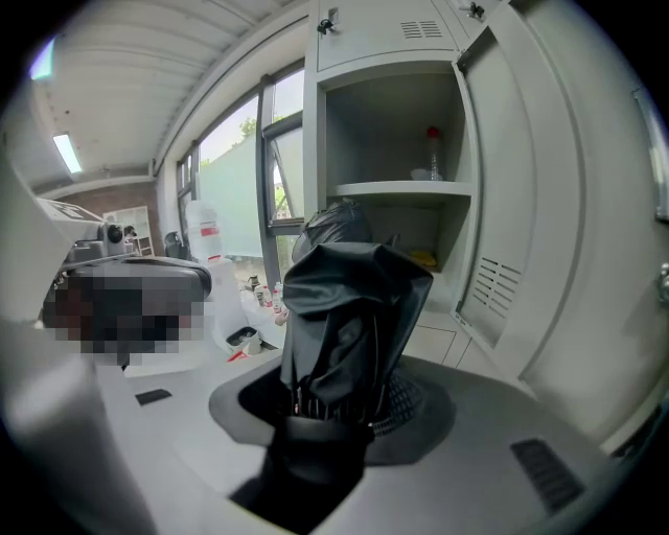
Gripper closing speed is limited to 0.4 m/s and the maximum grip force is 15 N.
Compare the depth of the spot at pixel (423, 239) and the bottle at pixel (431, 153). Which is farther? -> The spot at pixel (423, 239).
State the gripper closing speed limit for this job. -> 0.4 m/s
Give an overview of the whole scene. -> A black, partly covered device sits in the foreground, facing an open grey metal locker that holds a clear bottle with a red cap on its shelf. To the left are tall windows, a large water jug and assorted clutter on the floor, with part of the view pixelated. The room has a white ridged ceiling with bright rectangular lights.
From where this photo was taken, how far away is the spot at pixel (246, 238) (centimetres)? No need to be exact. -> 155 centimeters.
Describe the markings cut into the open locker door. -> The door has a set of short, parallel slots that look like ventilation louvres.
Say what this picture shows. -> A wide-angle view shows a black gripper-like device in front of an open grey metal locker, in a bright room with windows along one side.
